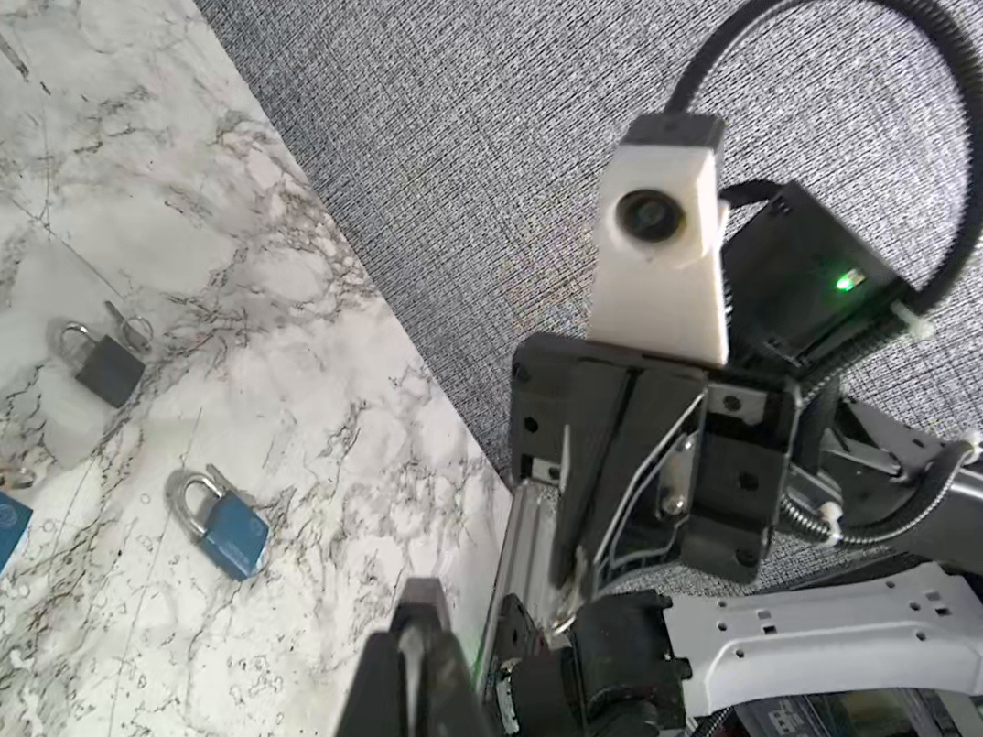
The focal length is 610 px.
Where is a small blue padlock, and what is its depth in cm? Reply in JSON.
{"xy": [236, 534], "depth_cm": 35.8}
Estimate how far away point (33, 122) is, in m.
0.398
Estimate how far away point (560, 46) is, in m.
0.641
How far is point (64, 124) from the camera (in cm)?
42.0
